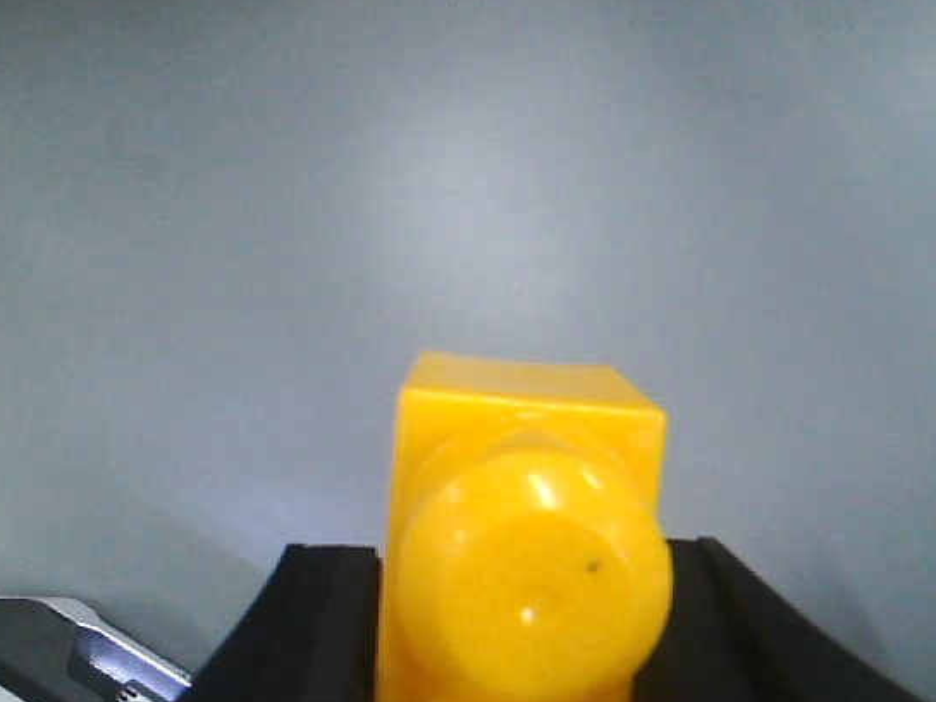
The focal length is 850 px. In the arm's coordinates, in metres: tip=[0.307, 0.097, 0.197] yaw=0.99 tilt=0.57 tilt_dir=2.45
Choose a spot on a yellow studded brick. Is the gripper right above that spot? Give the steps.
Yellow studded brick: at (527, 492)
Going straight down, the gripper lands at: (498, 593)
Offset right in the image ~ 0.000 m
Offset up in the image ~ 0.012 m
Image right, in the arm's axes = (cos(yaw), sin(yaw)) = (cos(0.99), sin(0.99)) = (0.549, 0.836)
Image up, in the arm's axes = (-sin(yaw), cos(yaw)) = (-0.836, 0.549)
Move = offset right * image right + offset up * image up = 0.000 * (0.549, 0.836) + 0.012 * (-0.836, 0.549) = (-0.010, 0.007) m
New position = tip + move = (0.307, 0.097) + (-0.010, 0.007) = (0.297, 0.104) m
Length of the move = sqrt((-0.010)**2 + 0.007**2) = 0.012 m
Lined up (within 0.02 m)? 0.012 < 0.02, so yes
